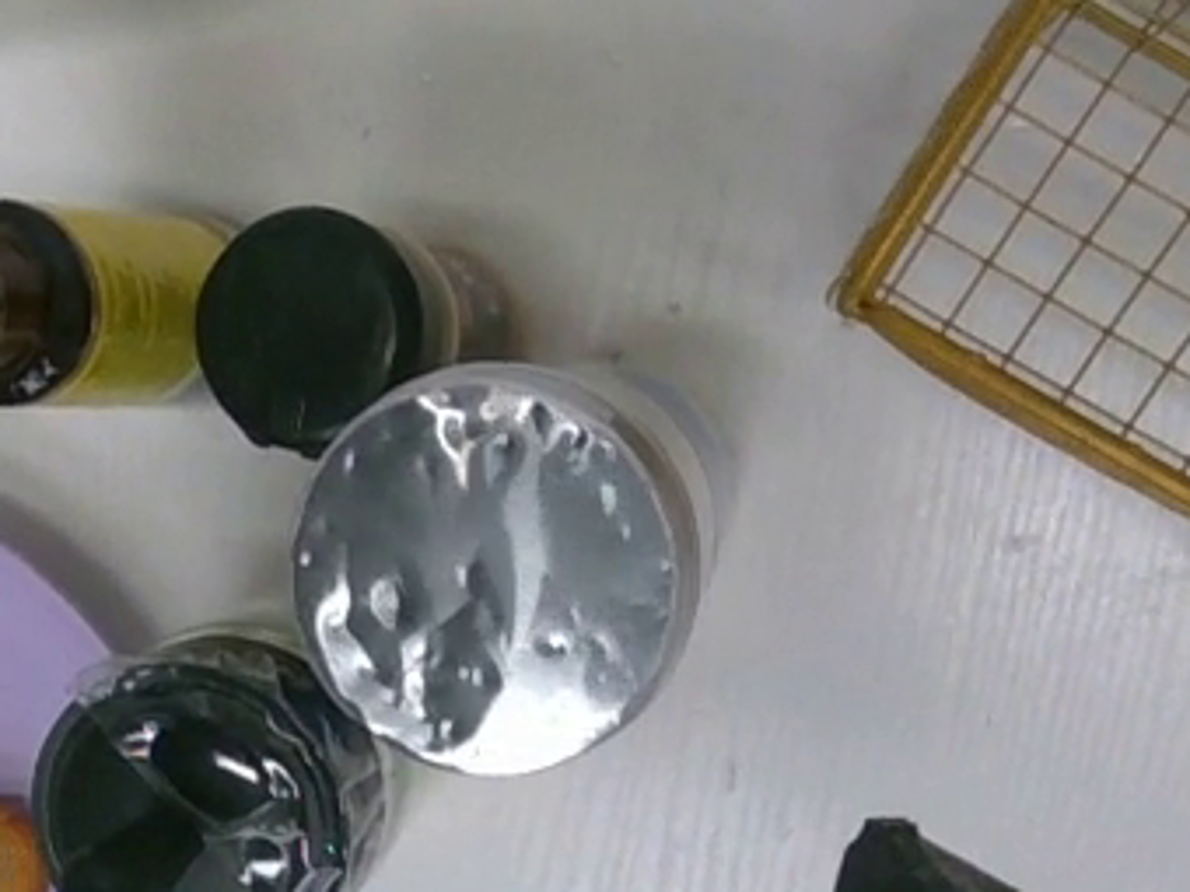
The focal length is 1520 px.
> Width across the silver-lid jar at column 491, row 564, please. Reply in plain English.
The span of the silver-lid jar at column 491, row 564 from edge to edge is 2.3 inches.
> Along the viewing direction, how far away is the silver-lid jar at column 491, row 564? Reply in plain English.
Measured from the camera, the silver-lid jar at column 491, row 564 is 8.2 inches away.
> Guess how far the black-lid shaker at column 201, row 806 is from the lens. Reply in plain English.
Judging by eye, the black-lid shaker at column 201, row 806 is 10.6 inches from the camera.
